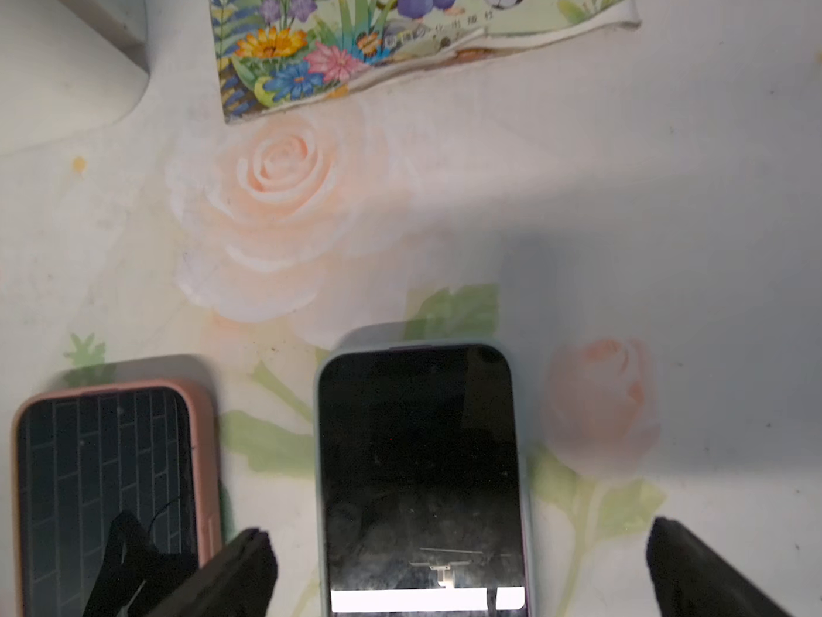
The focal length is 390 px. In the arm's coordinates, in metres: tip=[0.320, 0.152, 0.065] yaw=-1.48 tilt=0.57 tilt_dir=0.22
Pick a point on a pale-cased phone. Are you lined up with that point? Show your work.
Pale-cased phone: at (421, 486)
Going straight down, the gripper lands at: (463, 481)
Offset right in the image ≈ -0.015 m
Offset up in the image ≈ -0.003 m
Image right, in the arm's axes = (cos(yaw), sin(yaw)) = (cos(-1.48), sin(-1.48)) = (0.091, -0.996)
Image up, in the arm's axes = (-sin(yaw), cos(yaw)) = (0.996, 0.091)
Move = offset right * image right + offset up * image up = -0.015 * (0.091, -0.996) + (-0.003) * (0.996, 0.091) = (-0.004, 0.015) m
Target = tip + move = (0.320, 0.152) + (-0.004, 0.015) = (0.316, 0.167) m
Distance to move = sqrt((-0.004)^2 + 0.015^2) = 0.016 m
Lined up (within 0.02 m)? 0.016 < 0.02, so yes
